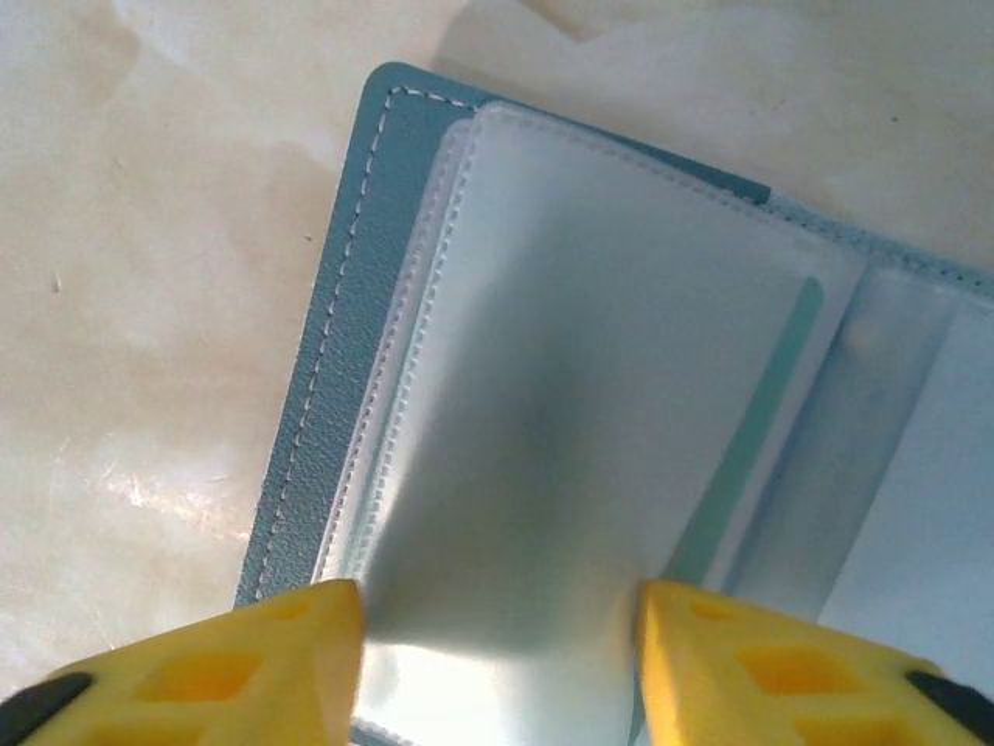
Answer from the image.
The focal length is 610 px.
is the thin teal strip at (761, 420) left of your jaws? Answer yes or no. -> No.
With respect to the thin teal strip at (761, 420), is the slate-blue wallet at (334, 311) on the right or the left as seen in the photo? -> left
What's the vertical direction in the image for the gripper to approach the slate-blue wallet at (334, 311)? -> up
